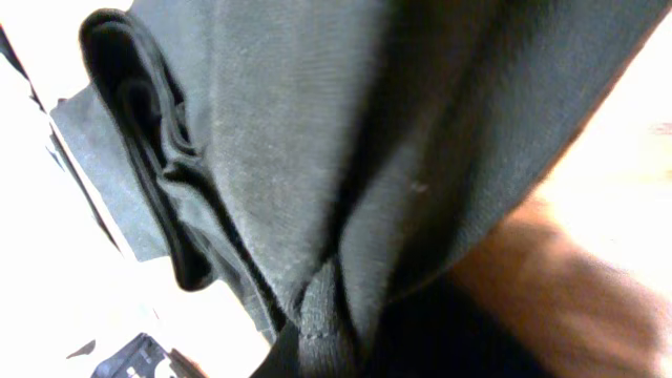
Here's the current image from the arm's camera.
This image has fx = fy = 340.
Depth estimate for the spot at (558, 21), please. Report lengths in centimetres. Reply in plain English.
Seen from the camera, the spot at (558, 21) lies at a depth of 7.0cm.
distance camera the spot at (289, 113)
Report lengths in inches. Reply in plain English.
The camera is separated from the spot at (289, 113) by 3.9in.
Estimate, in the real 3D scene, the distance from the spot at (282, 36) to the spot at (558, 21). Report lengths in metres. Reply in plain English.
The spot at (282, 36) and the spot at (558, 21) are 0.065m apart.
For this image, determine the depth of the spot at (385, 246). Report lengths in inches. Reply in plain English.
Measured from the camera, the spot at (385, 246) is 3.7in away.
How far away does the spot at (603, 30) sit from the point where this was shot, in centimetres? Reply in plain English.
The z-distance from the camera to the spot at (603, 30) is 6.7cm.
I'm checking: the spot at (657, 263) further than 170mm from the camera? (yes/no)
no
